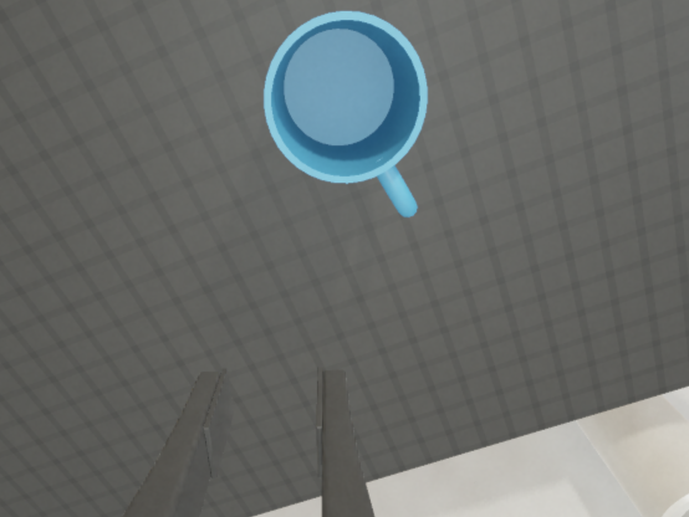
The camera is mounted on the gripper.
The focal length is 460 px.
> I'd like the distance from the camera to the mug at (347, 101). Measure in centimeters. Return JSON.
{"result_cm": 26.7}
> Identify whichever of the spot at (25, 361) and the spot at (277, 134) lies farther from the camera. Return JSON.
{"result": "spot at (25, 361)"}
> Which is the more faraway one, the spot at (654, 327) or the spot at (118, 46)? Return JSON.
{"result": "spot at (654, 327)"}
